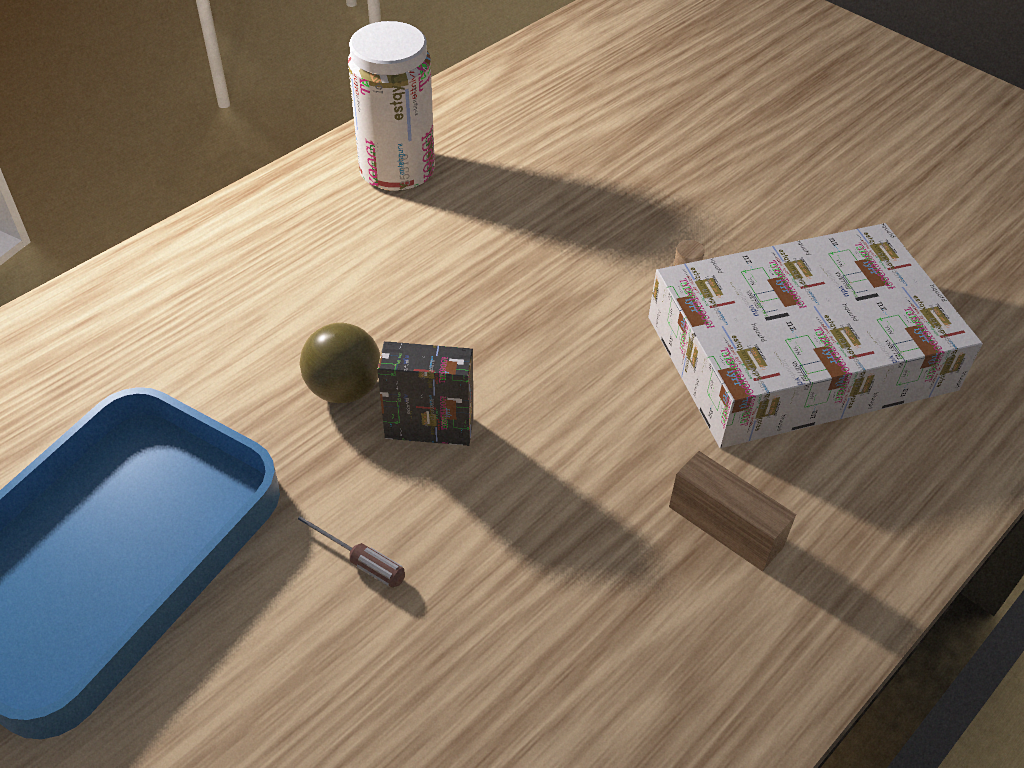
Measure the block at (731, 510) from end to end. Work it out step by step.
Physical span ~ 9.4 cm
Endpoints: (676, 474), (783, 545)
Apparent span = sqrt((783 - 676)**2 + (545 - 474)**2) = 128 px
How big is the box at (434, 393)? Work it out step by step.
Physical span ~ 7.2 cm
Endpoints: (379, 389), (472, 397)
Apparent span = sqrt((472 - 379)**2 + (397 - 389)**2) = 93 px
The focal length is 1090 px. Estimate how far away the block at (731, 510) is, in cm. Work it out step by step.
Distance = focal length * physical span / apparent span = 1090 * 9.4 / 128 = 80.0 cm
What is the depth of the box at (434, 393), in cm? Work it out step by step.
Distance = focal length * physical span / apparent span = 1090 * 7.2 / 93 = 84.4 cm
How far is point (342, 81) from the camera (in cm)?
268.8
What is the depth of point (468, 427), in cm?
86.9
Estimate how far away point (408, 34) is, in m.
1.015
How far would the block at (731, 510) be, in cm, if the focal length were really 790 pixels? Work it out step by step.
Distance = focal length * physical span / apparent span = 790 * 9.4 / 128 = 58.0 cm
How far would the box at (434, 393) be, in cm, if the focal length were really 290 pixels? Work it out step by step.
Distance = focal length * physical span / apparent span = 290 * 7.2 / 93 = 22.5 cm
